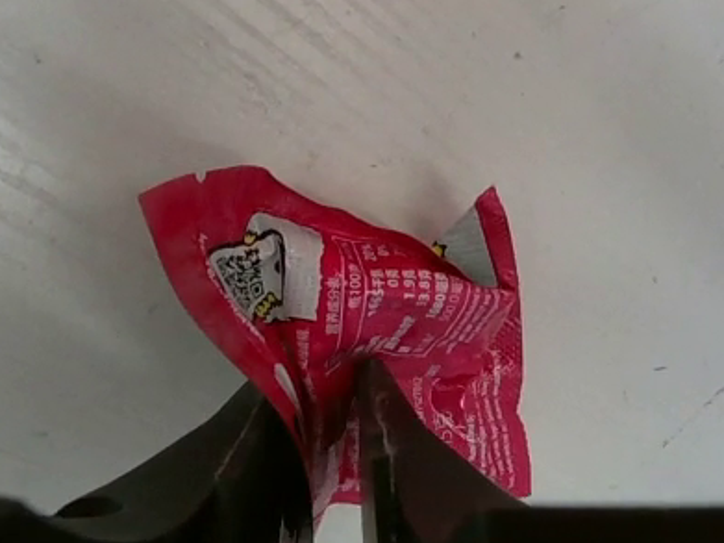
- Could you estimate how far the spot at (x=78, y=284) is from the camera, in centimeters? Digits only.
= 13.4
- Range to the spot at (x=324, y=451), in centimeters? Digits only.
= 13.1
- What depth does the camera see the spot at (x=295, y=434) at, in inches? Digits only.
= 4.7
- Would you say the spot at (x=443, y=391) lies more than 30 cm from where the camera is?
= No
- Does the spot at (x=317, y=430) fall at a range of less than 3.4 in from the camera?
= No
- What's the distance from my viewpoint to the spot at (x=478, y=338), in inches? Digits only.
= 5.6
